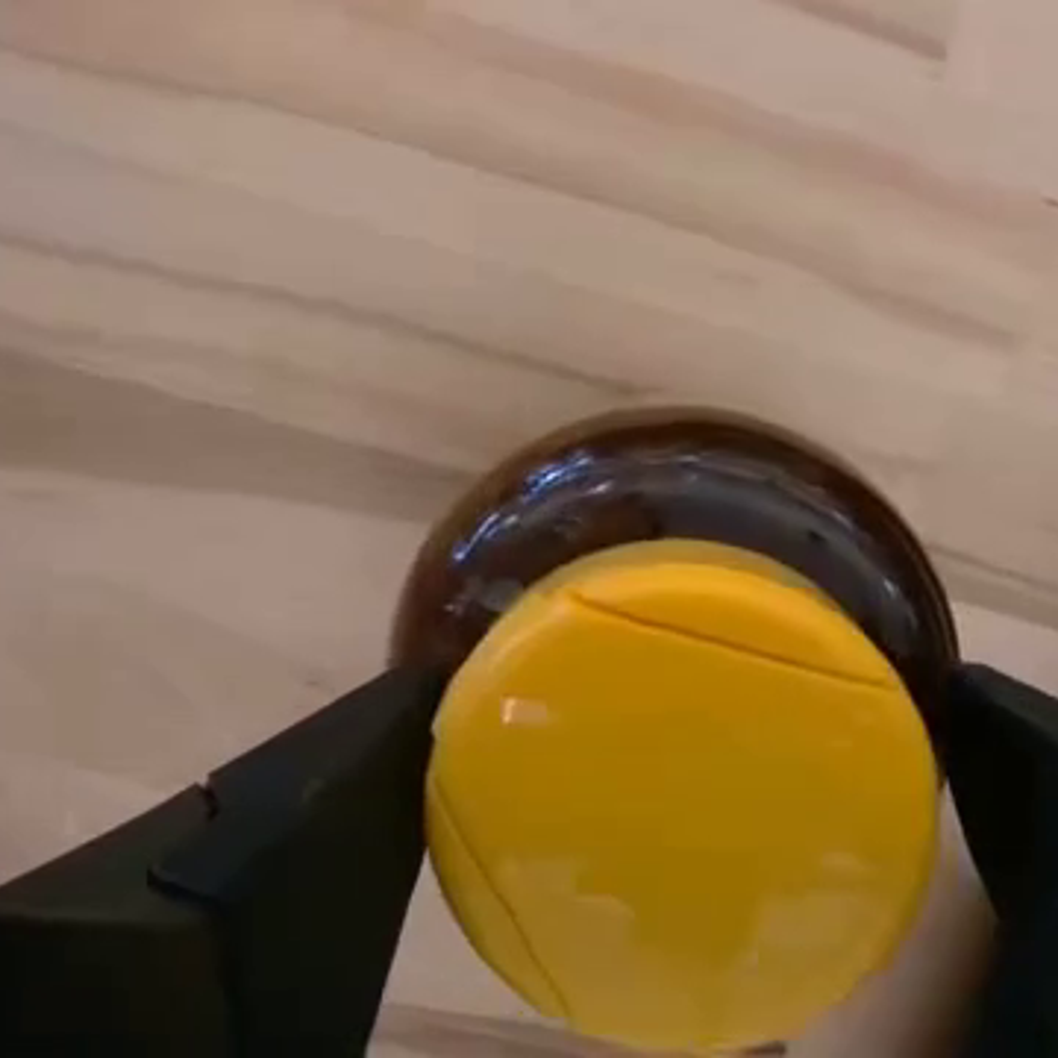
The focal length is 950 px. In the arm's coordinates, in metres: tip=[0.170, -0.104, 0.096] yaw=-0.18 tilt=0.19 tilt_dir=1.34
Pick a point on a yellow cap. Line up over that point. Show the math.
Yellow cap: pixel (686, 768)
Spot straight below the gripper: (704, 698)
Gap right in the image ~ -0.003 m
Gap up in the image ~ 0.000 m
Image right, in the arm's axes = (cos(yaw), sin(yaw)) = (cos(-0.18), sin(-0.18)) = (0.984, -0.179)
Image up, in the arm's axes = (-sin(yaw), cos(yaw)) = (0.179, 0.984)
Move = gap right * image right + gap up * image up = -0.003 * (0.984, -0.179) + 0.000 * (0.179, 0.984) = (-0.003, 0.001) m
Target = tip + move = (0.170, -0.104) + (-0.003, 0.001) = (0.167, -0.103) m
Length of the move = sqrt((-0.003)**2 + 0.001**2) = 0.003 m
Lined up before the move (within 0.02 m)? 0.003 < 0.02, so yes
